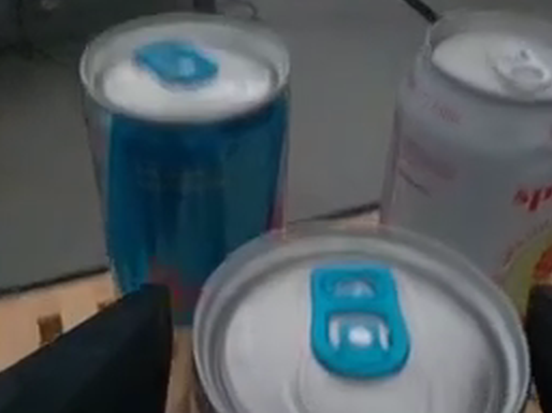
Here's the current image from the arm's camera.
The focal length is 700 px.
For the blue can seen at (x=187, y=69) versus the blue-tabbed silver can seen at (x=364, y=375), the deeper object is the blue can.
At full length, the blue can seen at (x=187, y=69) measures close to 3.4 in.
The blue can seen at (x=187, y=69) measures 1.8 in across.
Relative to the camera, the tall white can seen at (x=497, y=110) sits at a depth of 7.6 in.
